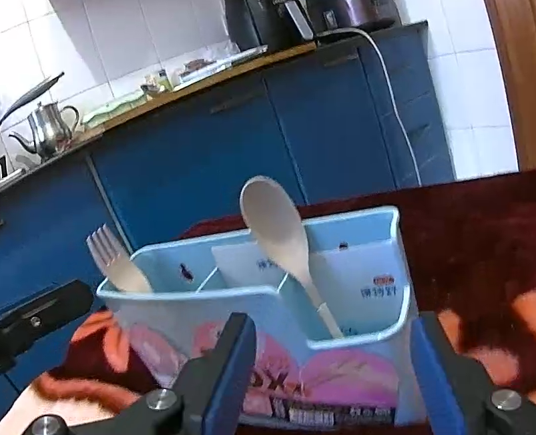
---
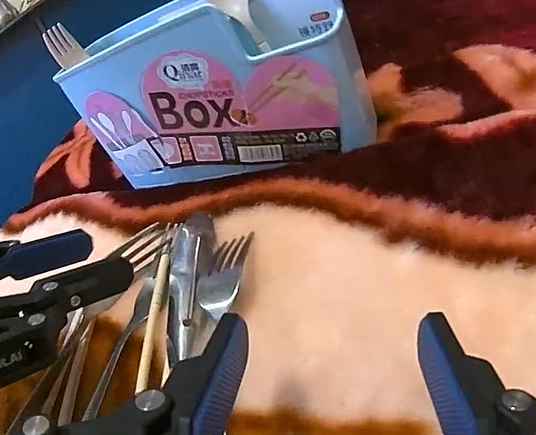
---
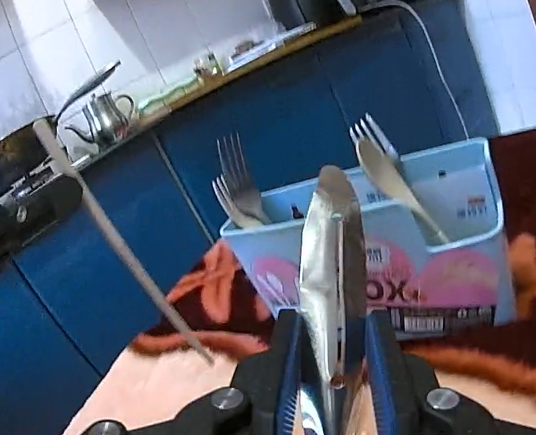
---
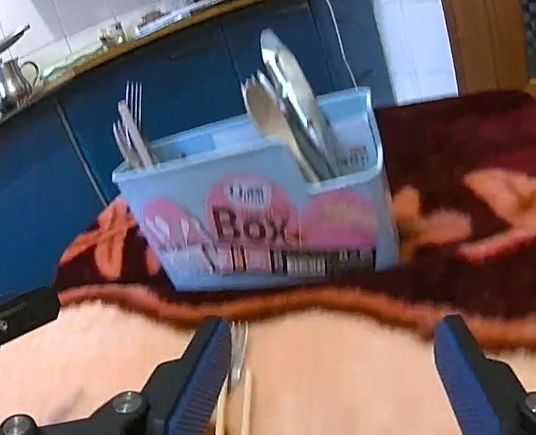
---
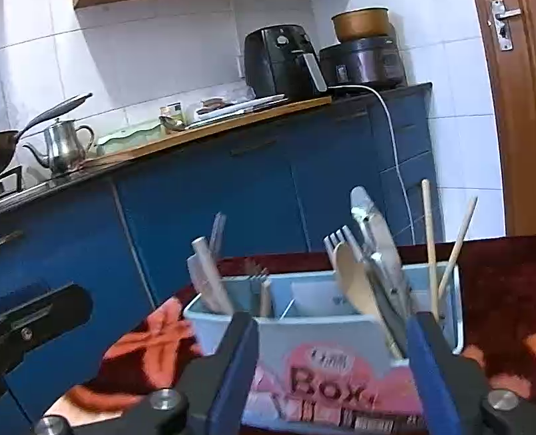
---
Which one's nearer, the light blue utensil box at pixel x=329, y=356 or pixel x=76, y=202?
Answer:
The light blue utensil box at pixel x=329, y=356.
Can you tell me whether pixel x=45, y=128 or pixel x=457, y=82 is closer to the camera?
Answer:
Pixel x=45, y=128.
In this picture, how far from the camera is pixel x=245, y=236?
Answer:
39.6 inches.
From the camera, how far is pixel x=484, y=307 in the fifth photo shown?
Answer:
14.1 inches.
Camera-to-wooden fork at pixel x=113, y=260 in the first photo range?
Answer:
10.7 inches.
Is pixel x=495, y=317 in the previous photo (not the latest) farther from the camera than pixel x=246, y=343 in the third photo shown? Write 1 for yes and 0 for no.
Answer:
0
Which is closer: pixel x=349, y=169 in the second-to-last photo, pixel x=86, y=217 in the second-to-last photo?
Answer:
Pixel x=349, y=169 in the second-to-last photo.
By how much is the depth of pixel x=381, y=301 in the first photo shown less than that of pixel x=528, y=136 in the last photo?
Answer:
36.6 inches.
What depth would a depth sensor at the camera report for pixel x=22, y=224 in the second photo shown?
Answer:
14.2 inches.
